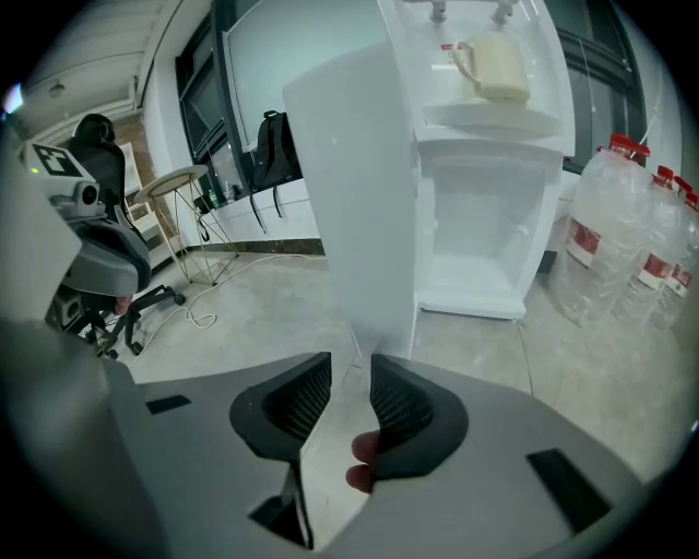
Going by depth from the camera, is the surface at [234, 305] the nearer one relative to the surface at [215, 188]?
=> Yep.
Looking at this photo, what's the depth of the surface at [234, 314]? No need to be exact.
=> 574 millimeters.
What's the depth to the surface at [226, 352]? No need to be exact.
=> 425 millimeters.
Of the surface at [223, 285] and the surface at [287, 304], which sits deeper in the scene?
=> The surface at [223, 285].
